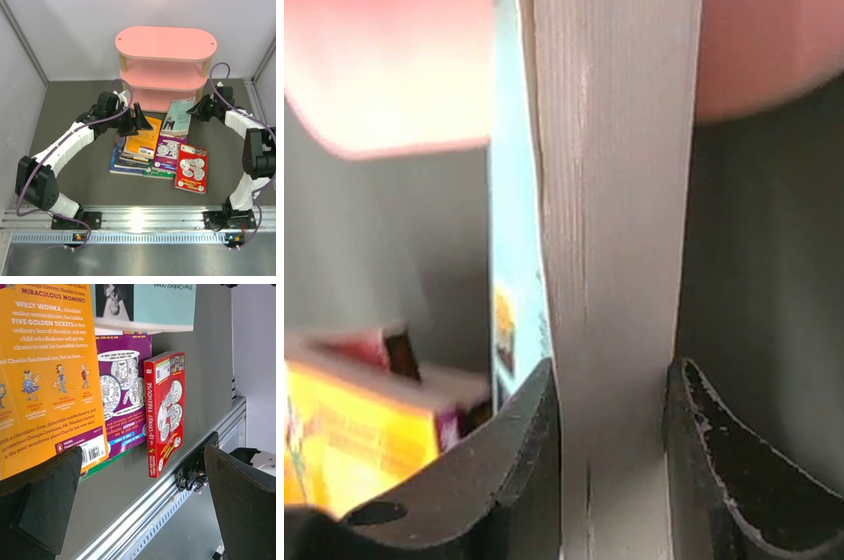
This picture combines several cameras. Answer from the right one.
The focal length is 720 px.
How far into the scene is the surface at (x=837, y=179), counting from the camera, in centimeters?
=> roughly 19.3 centimeters
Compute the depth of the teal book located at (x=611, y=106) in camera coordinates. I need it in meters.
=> roughly 0.119 meters
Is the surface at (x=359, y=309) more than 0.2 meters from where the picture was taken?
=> yes
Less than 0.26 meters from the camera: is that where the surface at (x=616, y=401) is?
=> yes
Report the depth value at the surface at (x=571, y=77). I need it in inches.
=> roughly 4.6 inches
